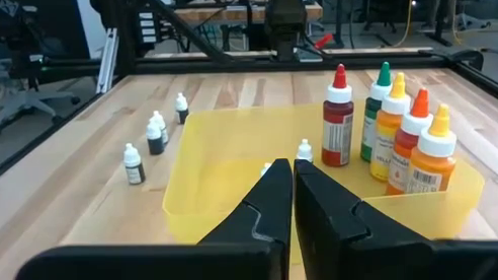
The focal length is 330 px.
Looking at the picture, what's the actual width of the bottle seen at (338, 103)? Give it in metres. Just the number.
0.032
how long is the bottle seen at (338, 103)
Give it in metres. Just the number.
0.119
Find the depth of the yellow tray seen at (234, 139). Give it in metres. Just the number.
0.409
